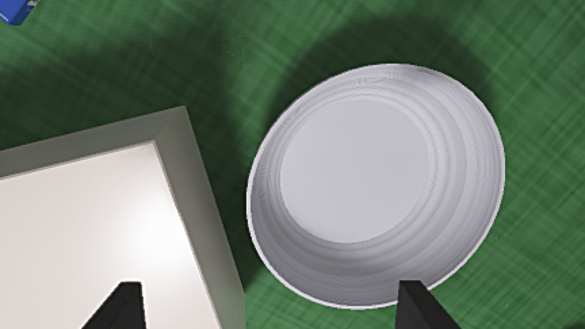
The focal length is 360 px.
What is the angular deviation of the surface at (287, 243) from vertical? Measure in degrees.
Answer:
Around 34 degrees.
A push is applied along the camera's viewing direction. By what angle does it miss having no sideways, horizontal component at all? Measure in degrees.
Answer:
Around 19 degrees.
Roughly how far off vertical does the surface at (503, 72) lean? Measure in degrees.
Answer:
Around 90 degrees.
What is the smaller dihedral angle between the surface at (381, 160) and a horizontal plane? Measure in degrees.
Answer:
Around 0 degrees.
